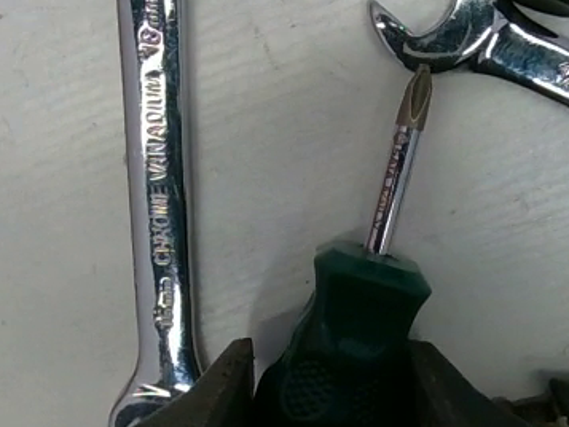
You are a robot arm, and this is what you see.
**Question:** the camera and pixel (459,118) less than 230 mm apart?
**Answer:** Yep

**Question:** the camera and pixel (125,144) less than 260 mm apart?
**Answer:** Yep

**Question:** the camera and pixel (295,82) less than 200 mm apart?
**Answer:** Yep

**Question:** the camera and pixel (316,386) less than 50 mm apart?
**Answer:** Nope

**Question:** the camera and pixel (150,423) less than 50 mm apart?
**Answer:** Nope

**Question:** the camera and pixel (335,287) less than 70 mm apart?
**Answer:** Nope

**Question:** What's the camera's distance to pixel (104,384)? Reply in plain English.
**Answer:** Somewhere near 163 mm.

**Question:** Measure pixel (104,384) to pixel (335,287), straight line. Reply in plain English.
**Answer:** Close to 76 mm.

